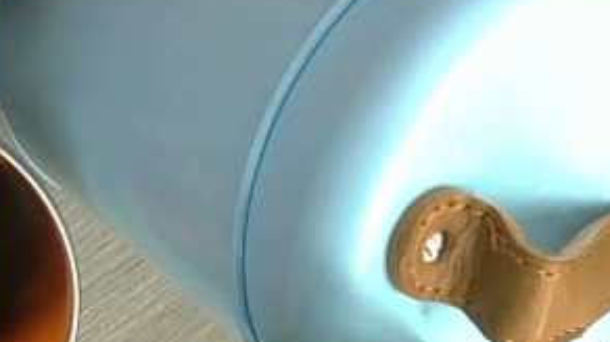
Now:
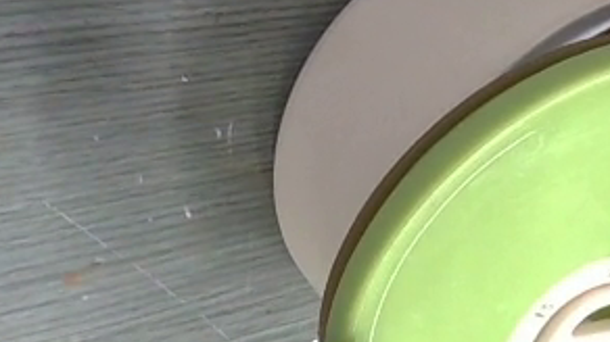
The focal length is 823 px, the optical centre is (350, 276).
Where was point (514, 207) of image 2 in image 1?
out of view
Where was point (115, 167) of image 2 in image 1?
out of view
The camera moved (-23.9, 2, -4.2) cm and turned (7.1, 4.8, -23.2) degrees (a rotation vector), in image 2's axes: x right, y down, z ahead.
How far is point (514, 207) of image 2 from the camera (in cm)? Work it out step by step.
Same point in image 1: out of view, so can't triangulate
Estimated depth: about 14.2 cm
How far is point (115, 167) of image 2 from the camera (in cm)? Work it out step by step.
Same point in image 1: out of view, so can't triangulate
Estimated depth: about 18.9 cm
